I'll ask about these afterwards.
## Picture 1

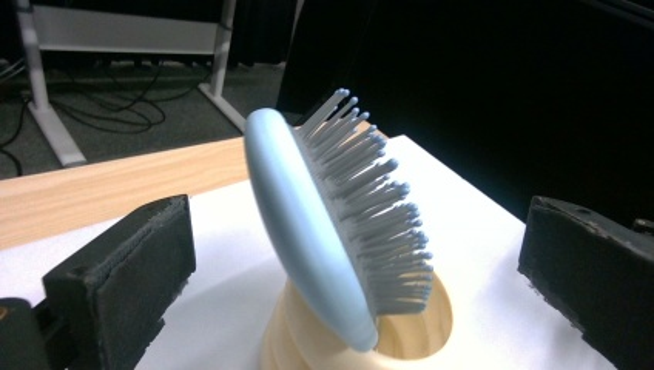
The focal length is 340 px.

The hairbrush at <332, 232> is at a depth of 7.7 centimetres.
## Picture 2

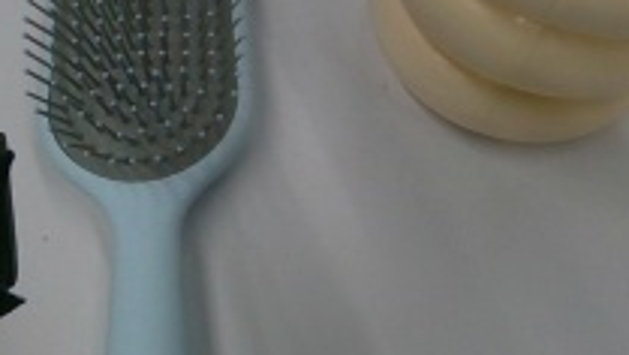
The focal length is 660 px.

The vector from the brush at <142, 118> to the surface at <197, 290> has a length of 5.6 centimetres.
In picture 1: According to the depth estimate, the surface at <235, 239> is 29.3 centimetres from the camera.
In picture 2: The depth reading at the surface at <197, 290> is 20.5 centimetres.
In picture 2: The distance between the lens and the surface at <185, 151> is 19.8 centimetres.
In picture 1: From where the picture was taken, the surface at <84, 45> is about 124.5 centimetres away.
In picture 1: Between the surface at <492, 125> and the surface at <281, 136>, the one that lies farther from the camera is the surface at <492, 125>.
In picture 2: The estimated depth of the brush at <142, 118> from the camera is 19.6 centimetres.
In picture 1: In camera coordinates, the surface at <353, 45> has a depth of 136.0 centimetres.
